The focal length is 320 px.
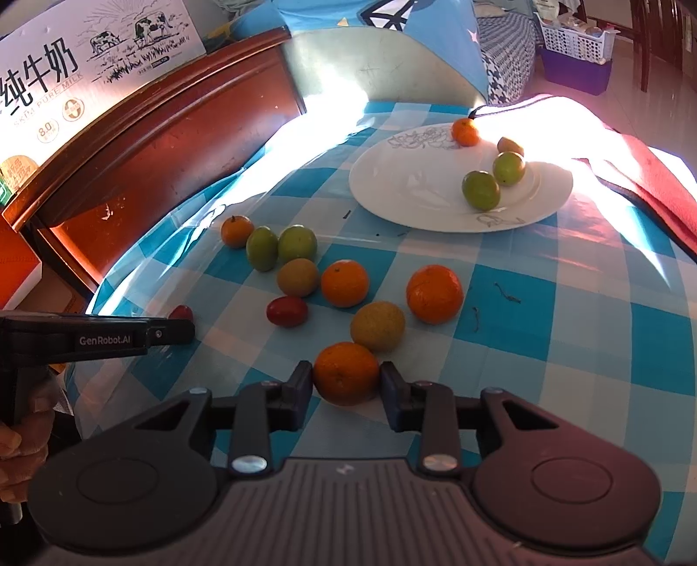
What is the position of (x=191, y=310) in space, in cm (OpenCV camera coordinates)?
(-12.5, 1.5, 24.8)

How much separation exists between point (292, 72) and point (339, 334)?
0.503m

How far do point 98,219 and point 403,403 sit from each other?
0.368m

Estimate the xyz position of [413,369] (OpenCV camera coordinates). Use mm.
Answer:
(37, 42, 168)

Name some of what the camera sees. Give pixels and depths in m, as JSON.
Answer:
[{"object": "table", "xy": [566, 305], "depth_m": 0.162}]

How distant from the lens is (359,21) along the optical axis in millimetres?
345

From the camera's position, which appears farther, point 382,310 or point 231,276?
point 231,276

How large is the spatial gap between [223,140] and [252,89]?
0.327 ft

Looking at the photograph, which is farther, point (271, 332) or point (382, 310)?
point (271, 332)

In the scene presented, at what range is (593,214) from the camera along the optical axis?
0.649ft

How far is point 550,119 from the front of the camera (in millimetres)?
269

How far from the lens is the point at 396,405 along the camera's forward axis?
9.7 centimetres

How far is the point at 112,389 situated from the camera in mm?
222

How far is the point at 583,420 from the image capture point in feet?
0.396

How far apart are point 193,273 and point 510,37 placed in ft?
3.646

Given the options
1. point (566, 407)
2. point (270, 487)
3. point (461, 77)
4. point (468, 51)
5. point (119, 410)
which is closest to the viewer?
point (270, 487)

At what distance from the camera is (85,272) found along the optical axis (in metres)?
0.287

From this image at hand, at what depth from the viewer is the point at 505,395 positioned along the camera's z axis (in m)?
0.081
